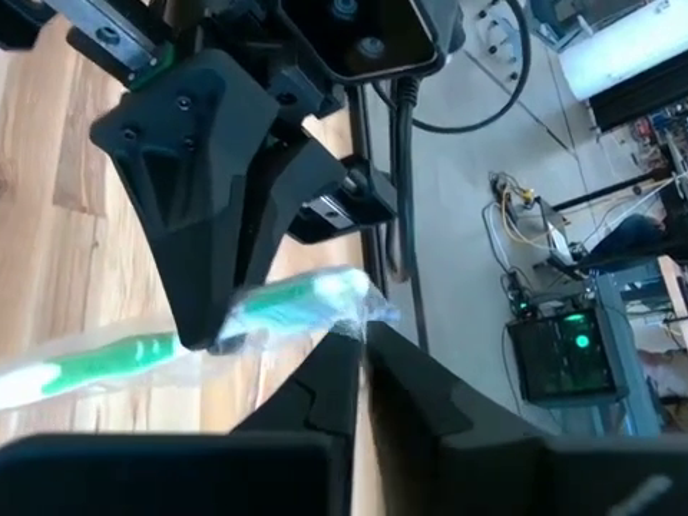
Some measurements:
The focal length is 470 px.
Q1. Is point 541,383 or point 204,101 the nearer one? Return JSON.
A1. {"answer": "point 204,101"}

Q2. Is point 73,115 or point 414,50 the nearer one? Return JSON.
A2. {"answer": "point 414,50"}

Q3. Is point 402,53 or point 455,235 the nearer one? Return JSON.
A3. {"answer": "point 402,53"}

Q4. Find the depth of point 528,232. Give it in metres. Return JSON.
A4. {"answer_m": 3.616}

